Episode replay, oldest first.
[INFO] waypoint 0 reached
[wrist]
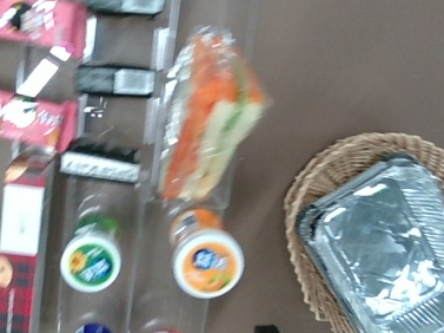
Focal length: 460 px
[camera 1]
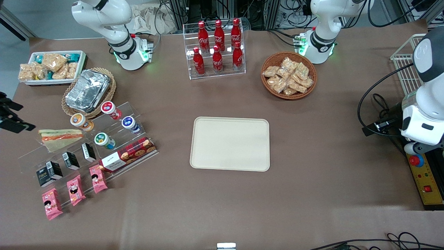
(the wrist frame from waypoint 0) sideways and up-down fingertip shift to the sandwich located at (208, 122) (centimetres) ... right 4.9 / up 6.8
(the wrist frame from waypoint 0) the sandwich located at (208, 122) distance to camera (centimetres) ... 33.4
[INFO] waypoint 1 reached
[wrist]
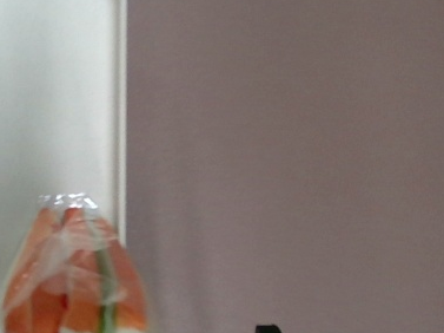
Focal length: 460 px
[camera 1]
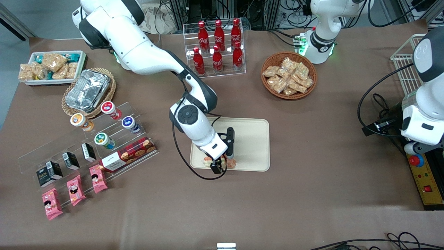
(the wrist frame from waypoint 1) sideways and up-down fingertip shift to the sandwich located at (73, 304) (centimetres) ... left 2.0 / up 0.4
